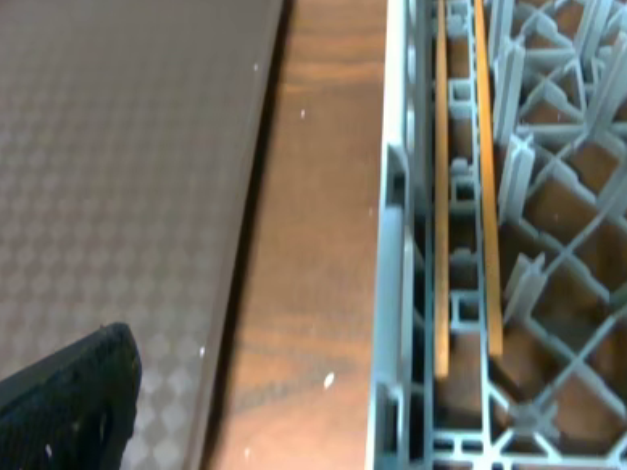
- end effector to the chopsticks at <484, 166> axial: 7.9 inches.
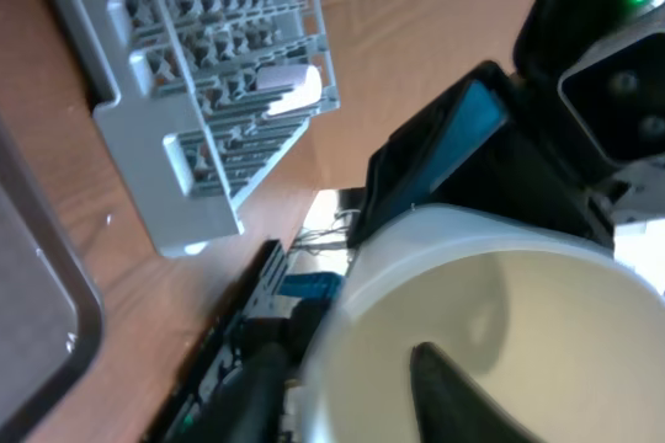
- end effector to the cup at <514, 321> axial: 1.3 inches.
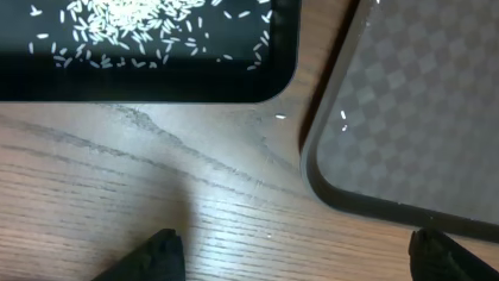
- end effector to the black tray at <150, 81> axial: 5.8 inches.
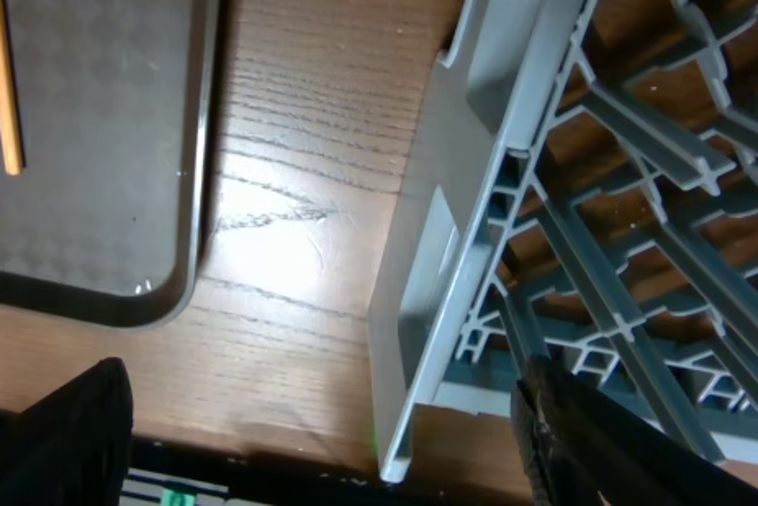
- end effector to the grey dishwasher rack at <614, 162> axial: 5.8 inches.
